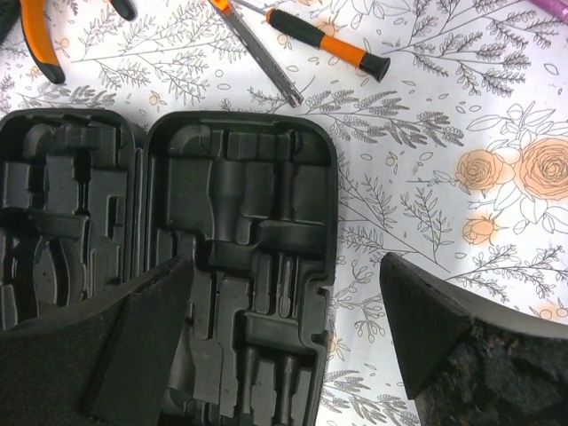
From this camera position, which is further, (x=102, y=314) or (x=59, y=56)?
(x=59, y=56)

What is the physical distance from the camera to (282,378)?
24.4 cm

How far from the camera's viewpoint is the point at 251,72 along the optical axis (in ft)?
0.86

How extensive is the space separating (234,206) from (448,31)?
7.32 inches

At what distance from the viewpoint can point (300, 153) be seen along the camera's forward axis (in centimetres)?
24.5

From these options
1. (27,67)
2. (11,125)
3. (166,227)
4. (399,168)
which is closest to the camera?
(399,168)

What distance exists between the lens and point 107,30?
29.3 centimetres

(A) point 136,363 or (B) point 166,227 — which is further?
(B) point 166,227

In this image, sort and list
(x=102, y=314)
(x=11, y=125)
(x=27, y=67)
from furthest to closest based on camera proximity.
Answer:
1. (x=27, y=67)
2. (x=11, y=125)
3. (x=102, y=314)

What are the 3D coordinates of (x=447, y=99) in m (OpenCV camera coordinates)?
(0.106, -0.077, 0.227)

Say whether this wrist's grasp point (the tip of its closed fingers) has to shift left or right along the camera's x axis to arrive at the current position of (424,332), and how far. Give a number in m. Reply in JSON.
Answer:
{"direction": "right", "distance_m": 0.040}

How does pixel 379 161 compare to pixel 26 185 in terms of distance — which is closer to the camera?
pixel 379 161

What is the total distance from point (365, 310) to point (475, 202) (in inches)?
4.12

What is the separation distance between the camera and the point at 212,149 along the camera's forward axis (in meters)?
0.26

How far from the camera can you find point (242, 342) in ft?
0.84

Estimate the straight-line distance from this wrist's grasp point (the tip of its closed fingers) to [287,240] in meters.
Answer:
0.10

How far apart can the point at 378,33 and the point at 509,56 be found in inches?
3.31

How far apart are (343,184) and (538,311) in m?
0.15

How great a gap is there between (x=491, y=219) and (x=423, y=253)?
4.8 centimetres

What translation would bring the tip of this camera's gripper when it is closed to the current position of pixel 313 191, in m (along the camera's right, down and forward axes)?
(0.018, -0.035, 0.079)

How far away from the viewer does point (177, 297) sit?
0.13 m

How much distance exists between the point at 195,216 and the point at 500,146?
216 mm

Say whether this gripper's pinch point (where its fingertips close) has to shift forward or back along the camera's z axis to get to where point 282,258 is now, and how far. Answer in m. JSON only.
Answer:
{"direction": "forward", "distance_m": 0.091}

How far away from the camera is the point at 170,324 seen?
122mm

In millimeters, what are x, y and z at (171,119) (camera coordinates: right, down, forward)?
(-82, -69, 246)

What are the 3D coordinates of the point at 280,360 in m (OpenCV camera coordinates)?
(-0.005, 0.103, 0.247)

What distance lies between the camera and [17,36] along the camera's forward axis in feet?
1.04
